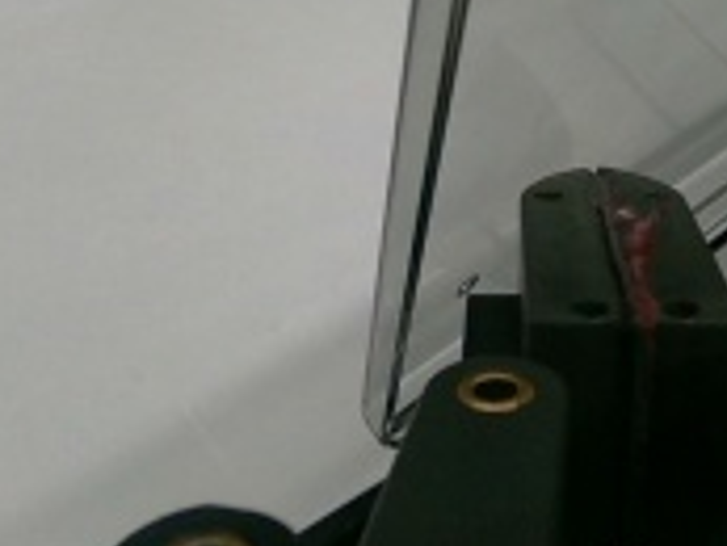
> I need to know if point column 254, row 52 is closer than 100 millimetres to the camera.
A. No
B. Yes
A. No
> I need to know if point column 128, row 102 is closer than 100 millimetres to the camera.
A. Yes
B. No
B. No
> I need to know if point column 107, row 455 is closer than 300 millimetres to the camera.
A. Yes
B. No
A. Yes
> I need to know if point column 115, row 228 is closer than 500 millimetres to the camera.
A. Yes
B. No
A. Yes
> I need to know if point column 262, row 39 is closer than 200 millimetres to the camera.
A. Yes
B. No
B. No
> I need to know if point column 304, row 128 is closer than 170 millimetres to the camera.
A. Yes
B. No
B. No
